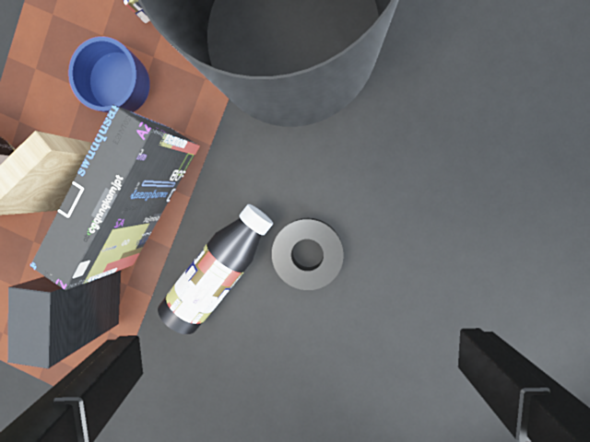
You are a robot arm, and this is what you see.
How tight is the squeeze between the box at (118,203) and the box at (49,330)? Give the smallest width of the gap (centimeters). 0.9 centimeters
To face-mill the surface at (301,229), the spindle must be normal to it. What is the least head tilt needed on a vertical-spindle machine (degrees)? 0°
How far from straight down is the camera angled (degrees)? 8°
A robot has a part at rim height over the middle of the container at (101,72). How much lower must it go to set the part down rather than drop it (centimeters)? 2.2 centimeters
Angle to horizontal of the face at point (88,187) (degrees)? 0°
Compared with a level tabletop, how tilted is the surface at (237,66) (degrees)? 0°
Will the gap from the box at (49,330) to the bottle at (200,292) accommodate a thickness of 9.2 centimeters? No
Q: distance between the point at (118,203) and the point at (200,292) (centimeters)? 10.6 centimeters
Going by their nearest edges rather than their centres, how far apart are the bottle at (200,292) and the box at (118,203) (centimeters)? 5.4 centimeters
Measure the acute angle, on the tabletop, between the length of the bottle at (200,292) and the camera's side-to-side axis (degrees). 51°
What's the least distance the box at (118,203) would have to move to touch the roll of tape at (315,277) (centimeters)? 11.7 centimeters
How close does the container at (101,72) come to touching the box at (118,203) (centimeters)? 3.6 centimeters
